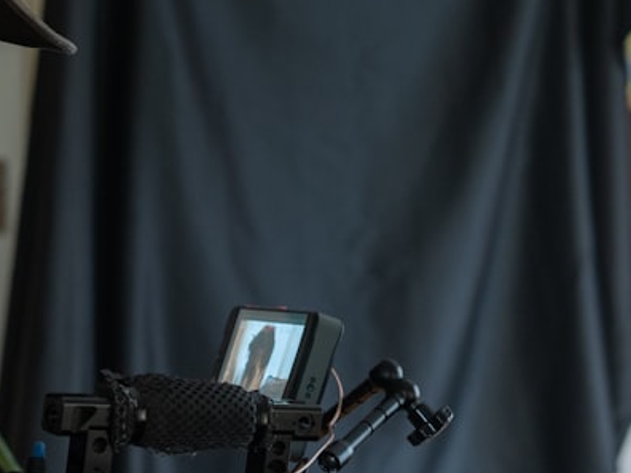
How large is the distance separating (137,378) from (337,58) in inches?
54.4

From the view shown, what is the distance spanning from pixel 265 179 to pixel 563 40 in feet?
1.52

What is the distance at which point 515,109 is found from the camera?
252 cm

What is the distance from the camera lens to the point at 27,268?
93.5 inches

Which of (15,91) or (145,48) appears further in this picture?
(15,91)

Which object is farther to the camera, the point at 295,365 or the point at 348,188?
the point at 348,188

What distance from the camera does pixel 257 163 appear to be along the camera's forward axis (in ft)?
8.02

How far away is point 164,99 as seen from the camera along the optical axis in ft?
7.82

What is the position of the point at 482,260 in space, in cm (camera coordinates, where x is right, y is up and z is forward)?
(23, -3, 253)

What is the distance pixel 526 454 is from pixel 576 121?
48 cm

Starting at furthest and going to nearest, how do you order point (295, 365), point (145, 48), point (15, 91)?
1. point (15, 91)
2. point (145, 48)
3. point (295, 365)

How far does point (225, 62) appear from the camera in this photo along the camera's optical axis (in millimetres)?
2423

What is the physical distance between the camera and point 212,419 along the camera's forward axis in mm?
1102

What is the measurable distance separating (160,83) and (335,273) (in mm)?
359

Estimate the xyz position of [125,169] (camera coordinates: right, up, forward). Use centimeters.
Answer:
(-25, 9, 240)

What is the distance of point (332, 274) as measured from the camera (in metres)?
2.48

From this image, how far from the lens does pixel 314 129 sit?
2456 millimetres

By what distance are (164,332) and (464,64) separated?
555 millimetres

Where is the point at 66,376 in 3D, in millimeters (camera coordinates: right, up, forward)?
(-325, -183, 2328)

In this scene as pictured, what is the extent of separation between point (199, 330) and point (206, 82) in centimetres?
33

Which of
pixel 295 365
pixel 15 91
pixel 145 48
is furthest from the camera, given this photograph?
pixel 15 91

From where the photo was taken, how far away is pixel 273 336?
1231 millimetres

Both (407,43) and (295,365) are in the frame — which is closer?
(295,365)
